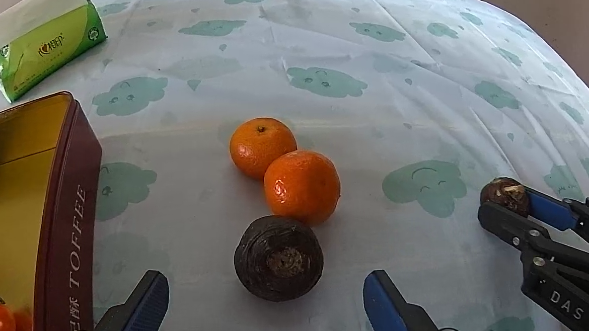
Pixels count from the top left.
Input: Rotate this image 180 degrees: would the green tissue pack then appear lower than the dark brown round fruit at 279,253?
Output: yes
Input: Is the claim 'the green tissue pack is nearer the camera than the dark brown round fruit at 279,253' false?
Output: yes
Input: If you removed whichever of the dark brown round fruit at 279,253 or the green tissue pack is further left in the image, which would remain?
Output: the dark brown round fruit
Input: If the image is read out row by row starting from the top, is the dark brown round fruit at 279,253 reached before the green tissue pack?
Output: no
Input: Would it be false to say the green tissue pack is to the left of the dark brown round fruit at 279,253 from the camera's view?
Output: no
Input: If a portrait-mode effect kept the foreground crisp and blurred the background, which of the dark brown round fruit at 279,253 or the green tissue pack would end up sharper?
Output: the dark brown round fruit
